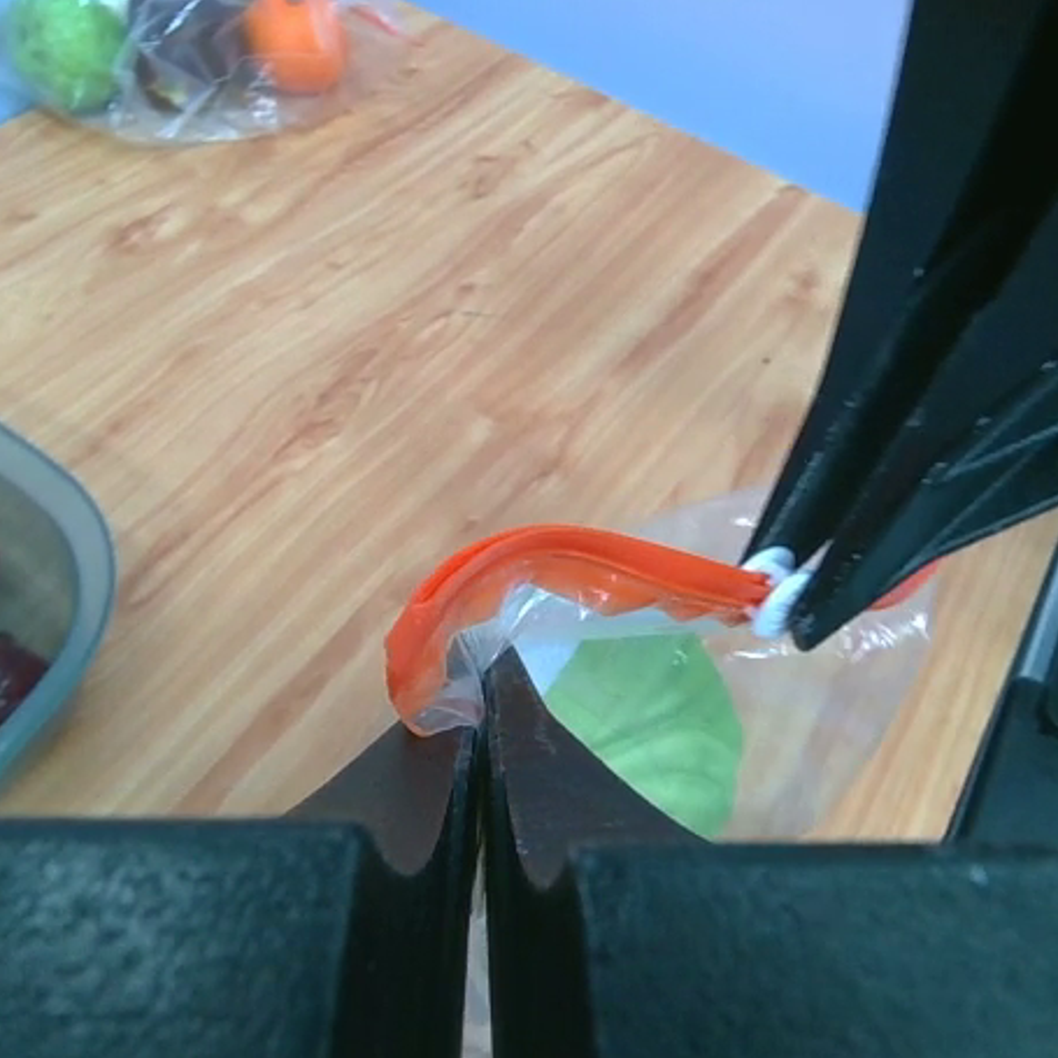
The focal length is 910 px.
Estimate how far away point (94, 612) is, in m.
0.326
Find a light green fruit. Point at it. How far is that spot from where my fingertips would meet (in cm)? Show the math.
Where the fingertips would meet: pixel (480, 669), depth ≈ 14.9 cm
Light green fruit: pixel (61, 36), depth ≈ 58.3 cm
Ahead = object depth - fingertip depth = 58.3 - 14.9 = 43.4 cm
Right of the fingertips ≈ -27.6 cm
Down from the fingertips ≈ -35.0 cm
Distance = √(ahead² + right² + down²) = √(43.4² + (-27.6)² + (-35.0)²) = 62.2 cm
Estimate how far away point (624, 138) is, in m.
0.684
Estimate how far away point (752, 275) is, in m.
0.606
